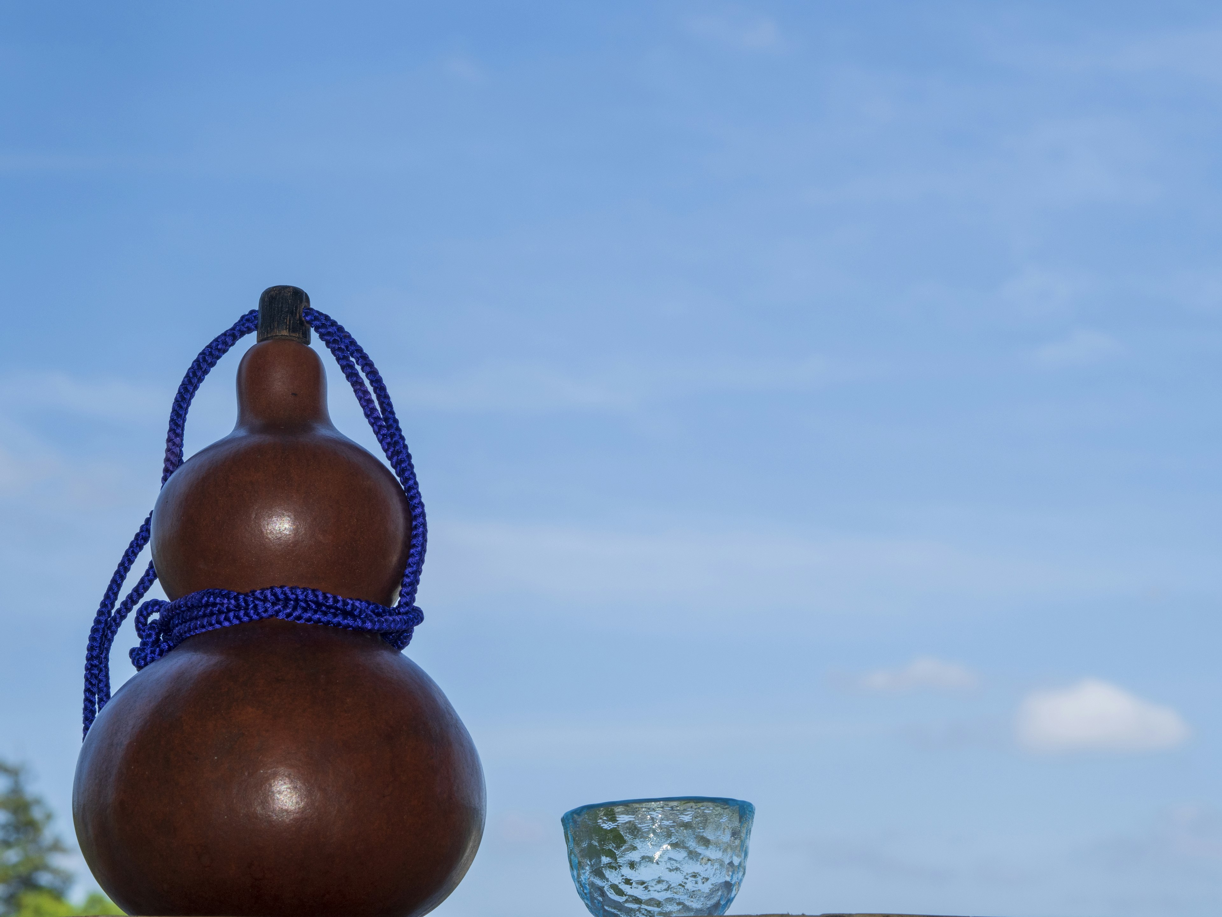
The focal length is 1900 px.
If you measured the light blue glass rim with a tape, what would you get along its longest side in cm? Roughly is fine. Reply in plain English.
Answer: 6 centimetres.
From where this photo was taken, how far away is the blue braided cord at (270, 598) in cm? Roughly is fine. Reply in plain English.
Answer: The depth is 61 centimetres.
